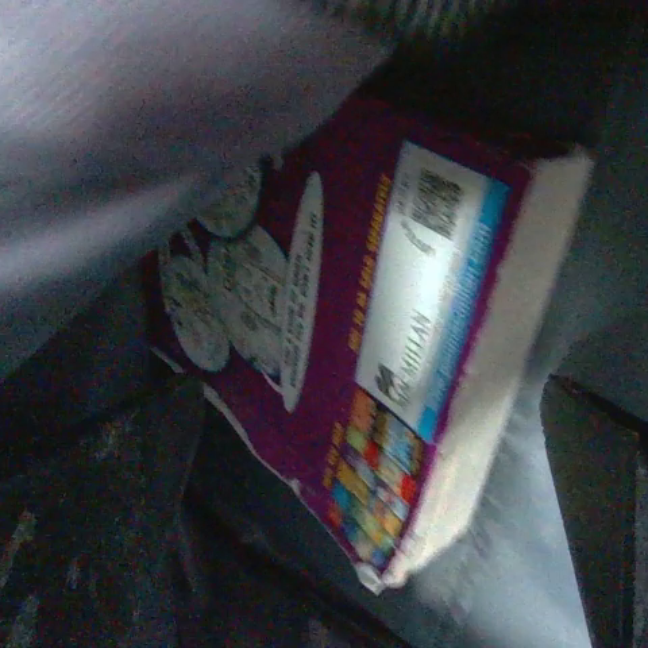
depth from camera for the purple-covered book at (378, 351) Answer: 0.146 m
